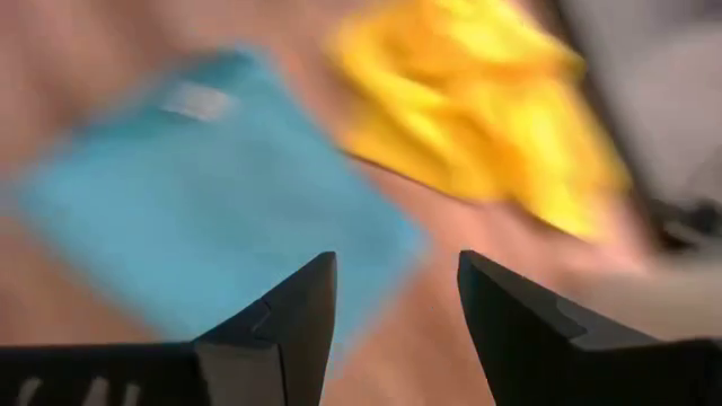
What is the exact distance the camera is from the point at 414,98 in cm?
27.0

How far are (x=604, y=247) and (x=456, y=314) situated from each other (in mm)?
177

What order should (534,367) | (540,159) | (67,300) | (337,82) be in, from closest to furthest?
(534,367)
(67,300)
(337,82)
(540,159)

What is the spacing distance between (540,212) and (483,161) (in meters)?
0.07

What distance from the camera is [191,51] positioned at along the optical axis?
0.747 ft

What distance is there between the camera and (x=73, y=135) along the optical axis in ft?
0.66

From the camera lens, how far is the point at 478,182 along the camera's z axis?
293 millimetres

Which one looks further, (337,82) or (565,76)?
(565,76)

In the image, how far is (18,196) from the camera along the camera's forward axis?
0.617 feet

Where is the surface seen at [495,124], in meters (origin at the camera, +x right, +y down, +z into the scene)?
(0.100, -0.062, 0.286)

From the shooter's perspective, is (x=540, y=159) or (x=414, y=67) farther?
(x=540, y=159)

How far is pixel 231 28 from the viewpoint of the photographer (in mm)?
239

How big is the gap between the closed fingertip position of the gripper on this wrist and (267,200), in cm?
14.8

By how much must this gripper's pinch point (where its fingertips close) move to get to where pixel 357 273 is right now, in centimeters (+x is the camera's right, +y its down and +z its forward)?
(-1.8, 2.9, 14.3)

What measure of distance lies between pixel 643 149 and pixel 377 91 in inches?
11.76

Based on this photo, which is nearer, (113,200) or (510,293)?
(510,293)

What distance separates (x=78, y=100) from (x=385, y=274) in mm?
213

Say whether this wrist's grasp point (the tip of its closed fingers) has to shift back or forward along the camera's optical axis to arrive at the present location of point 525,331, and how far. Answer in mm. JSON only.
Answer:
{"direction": "back", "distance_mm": 39}

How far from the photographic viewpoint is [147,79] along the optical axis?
21.7cm

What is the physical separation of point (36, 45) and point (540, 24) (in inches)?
14.94

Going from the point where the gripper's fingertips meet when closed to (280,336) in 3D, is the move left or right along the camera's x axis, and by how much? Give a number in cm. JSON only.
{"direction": "left", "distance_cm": 2.5}

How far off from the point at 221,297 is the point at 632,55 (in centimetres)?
44.8

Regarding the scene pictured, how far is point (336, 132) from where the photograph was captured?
0.26m

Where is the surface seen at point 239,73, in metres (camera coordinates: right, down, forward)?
(-0.083, -0.085, 0.237)

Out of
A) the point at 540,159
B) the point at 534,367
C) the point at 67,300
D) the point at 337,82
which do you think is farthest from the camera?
the point at 540,159

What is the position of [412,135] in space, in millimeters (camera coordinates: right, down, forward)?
(33, -51, 275)

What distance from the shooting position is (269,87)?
0.800ft
